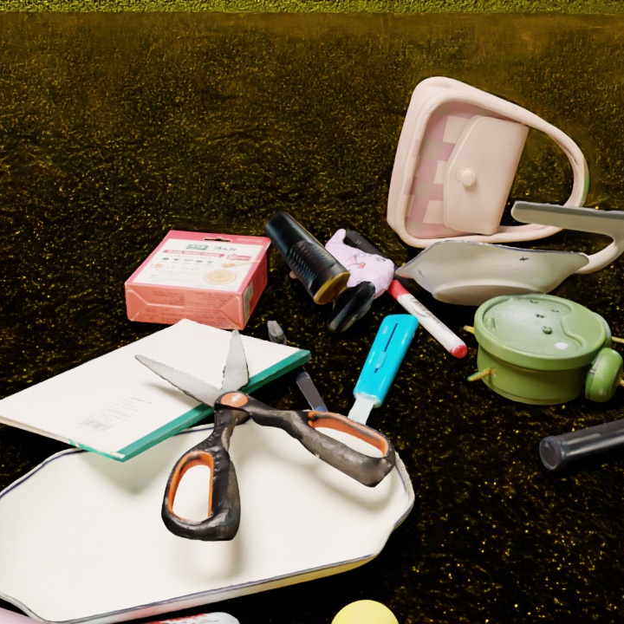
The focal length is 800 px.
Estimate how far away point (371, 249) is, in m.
0.892
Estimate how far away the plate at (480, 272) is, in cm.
78.7
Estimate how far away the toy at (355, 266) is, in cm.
84.6
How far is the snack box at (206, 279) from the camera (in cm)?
80.6
